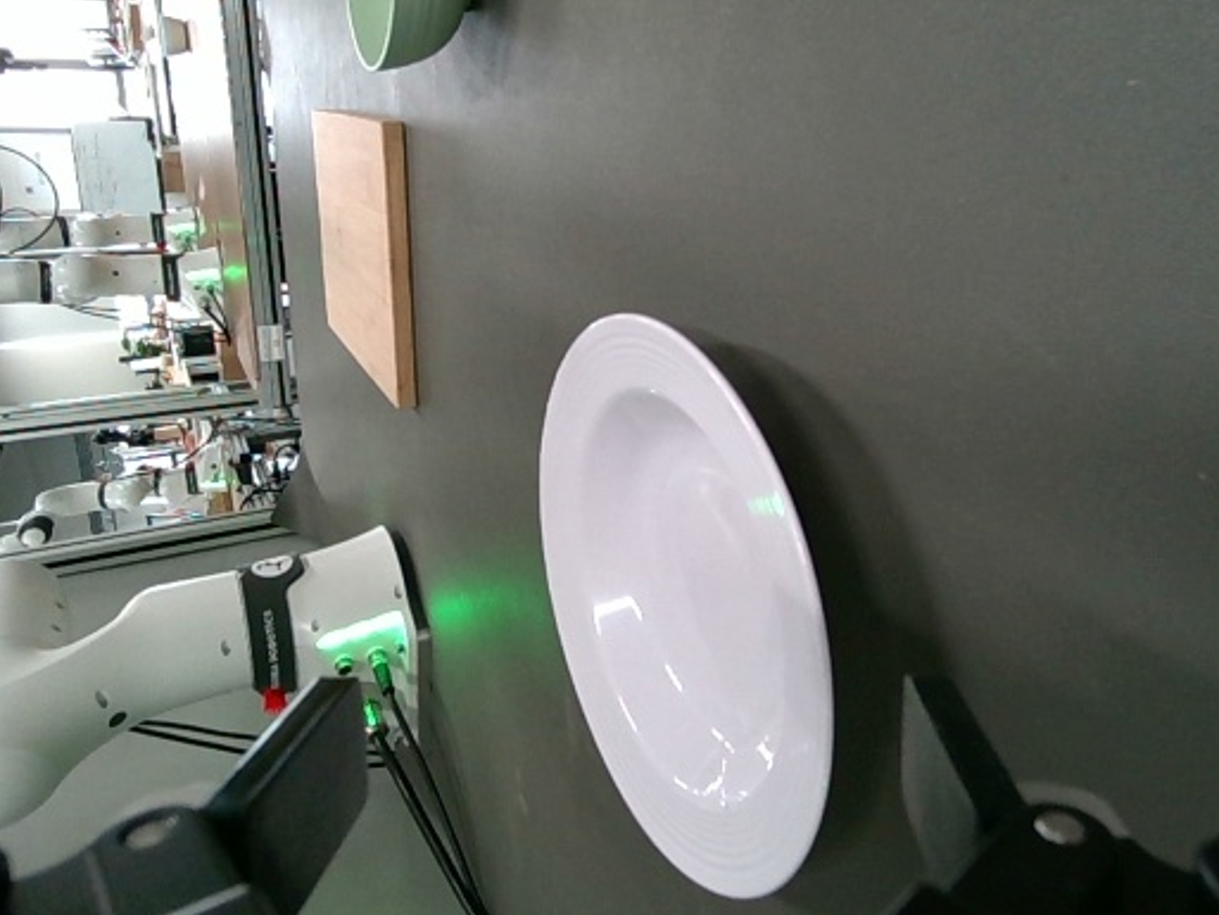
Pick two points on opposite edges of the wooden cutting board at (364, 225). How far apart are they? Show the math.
Physical size ≈ 23.9 cm
Edges: (356, 114), (376, 384)
Apparent size = √((376 - 356)² + (384 - 114)²) = 271 px
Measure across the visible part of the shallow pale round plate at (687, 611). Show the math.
Physical size ≈ 20.7 cm
Edges: (615, 318), (759, 894)
Apparent size = √((759 - 615)² + (894 - 318)²) = 594 px
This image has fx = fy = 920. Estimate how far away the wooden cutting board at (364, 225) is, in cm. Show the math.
Distance from the camera = focal length × physical size / apparent size = 920 × 23.9 / 271 = 81.1 cm
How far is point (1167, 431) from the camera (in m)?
0.20
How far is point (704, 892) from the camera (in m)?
0.42
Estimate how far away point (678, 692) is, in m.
0.38
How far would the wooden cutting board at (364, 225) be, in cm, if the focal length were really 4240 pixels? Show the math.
Distance from the camera = focal length × physical size / apparent size = 4240 × 23.9 / 271 = 373.9 cm
